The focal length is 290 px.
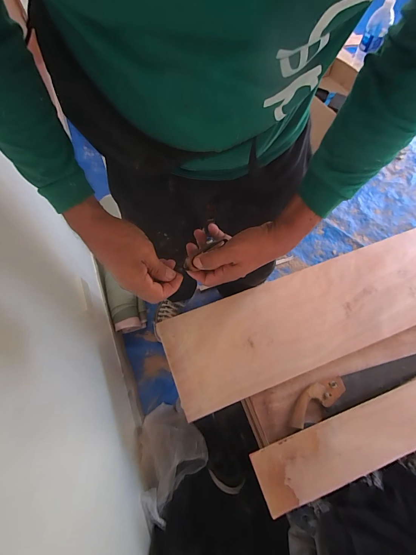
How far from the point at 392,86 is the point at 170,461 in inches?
37.46

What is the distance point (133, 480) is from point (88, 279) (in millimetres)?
631

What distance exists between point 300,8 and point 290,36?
2.2 centimetres

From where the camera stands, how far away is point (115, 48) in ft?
0.80

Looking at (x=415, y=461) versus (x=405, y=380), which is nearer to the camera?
(x=415, y=461)

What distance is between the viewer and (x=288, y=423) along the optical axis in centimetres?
73.7

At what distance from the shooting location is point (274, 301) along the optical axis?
0.86 metres

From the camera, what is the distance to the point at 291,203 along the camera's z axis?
40.2 centimetres

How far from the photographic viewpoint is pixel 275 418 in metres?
0.75

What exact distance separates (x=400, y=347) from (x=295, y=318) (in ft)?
1.00

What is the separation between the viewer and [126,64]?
0.848 feet

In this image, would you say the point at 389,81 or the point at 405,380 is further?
the point at 405,380

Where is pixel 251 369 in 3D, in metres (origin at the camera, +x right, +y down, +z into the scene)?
(0.118, 0.251, 0.787)

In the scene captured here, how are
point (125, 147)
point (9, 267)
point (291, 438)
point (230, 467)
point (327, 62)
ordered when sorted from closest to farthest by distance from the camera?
point (327, 62) < point (125, 147) < point (9, 267) < point (291, 438) < point (230, 467)

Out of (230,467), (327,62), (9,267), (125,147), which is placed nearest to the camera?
(327,62)

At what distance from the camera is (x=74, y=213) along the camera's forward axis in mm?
358

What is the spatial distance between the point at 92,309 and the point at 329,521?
805 millimetres

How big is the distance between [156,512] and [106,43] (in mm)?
975

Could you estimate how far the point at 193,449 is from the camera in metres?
0.84

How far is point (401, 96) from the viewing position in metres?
0.30

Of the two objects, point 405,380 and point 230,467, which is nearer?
point 405,380

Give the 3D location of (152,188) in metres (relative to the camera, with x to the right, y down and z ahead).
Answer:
(-0.104, -0.168, 0.546)

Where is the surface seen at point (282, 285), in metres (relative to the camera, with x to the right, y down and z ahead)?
(0.228, 0.025, 0.884)
